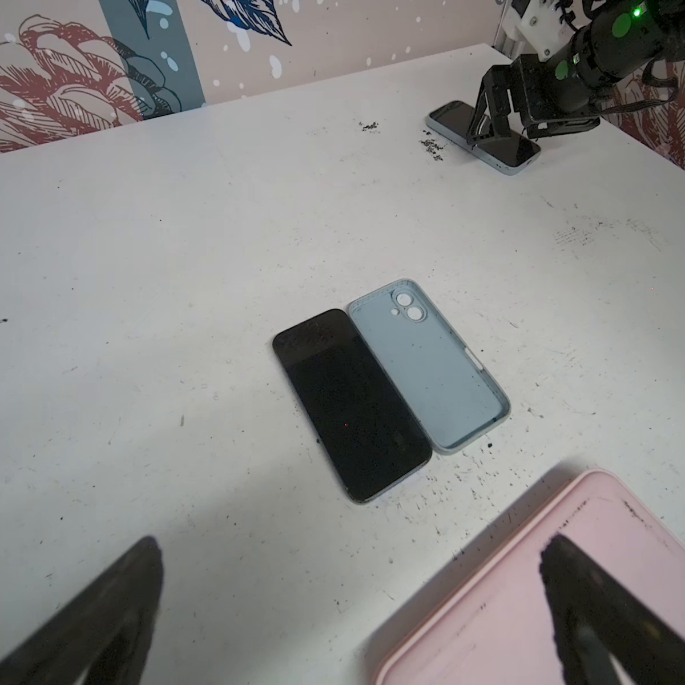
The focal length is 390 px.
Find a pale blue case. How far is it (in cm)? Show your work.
Position in the image: (456, 401)
Edges: (383, 287), (478, 436)
Size in pixels = sqrt((478 - 383)^2 + (436 - 287)^2) = 177 px
Physical size: about 15.2 cm
Depth = focal length * physical size / size in pixels = 390 * 15.2 / 177 = 33.5 cm
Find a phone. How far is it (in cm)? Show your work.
Position in the image: (365, 424)
Edges: (303, 321), (396, 482)
Size in pixels = sqrt((396 - 303)^2 + (482 - 321)^2) = 186 px
Physical size: about 14.6 cm
Depth = focal length * physical size / size in pixels = 390 * 14.6 / 186 = 30.6 cm
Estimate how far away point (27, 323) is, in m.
0.336
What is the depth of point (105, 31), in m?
0.454
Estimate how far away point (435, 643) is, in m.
0.207
